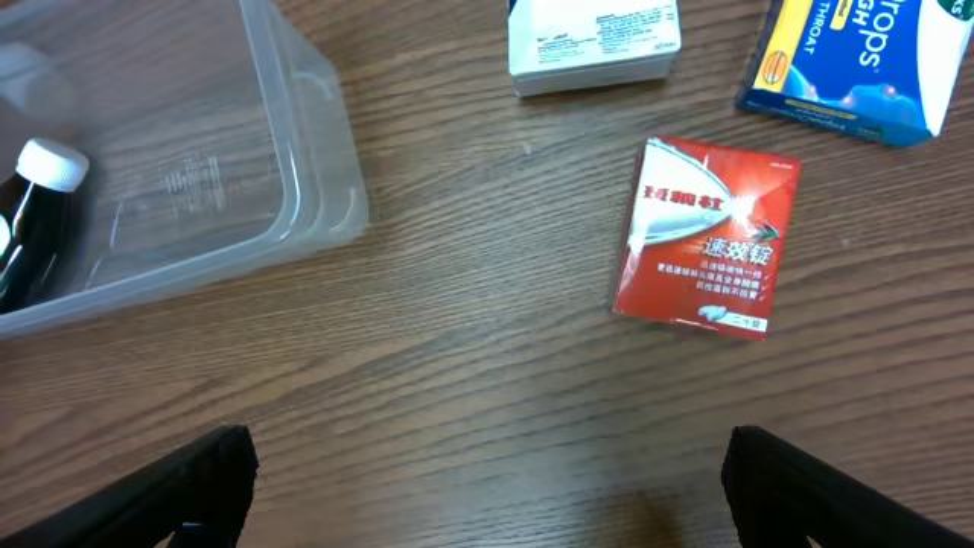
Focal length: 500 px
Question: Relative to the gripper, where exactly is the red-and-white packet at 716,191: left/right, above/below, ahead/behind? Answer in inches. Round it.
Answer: right: 4 inches; up: 0 inches; forward: 6 inches

